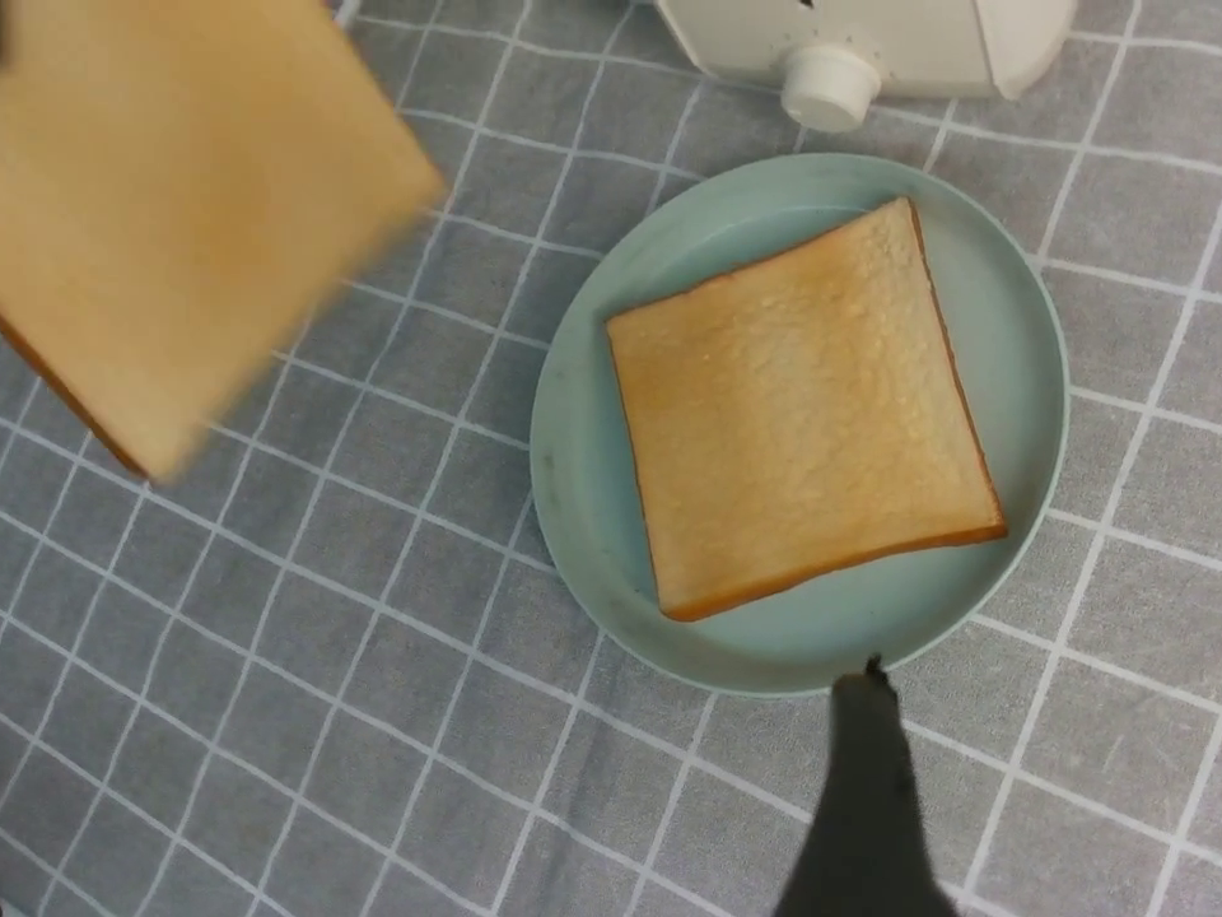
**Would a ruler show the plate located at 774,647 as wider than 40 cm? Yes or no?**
No.

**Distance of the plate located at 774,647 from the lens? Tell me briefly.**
Measured from the camera, the plate located at 774,647 is 38.5 cm away.

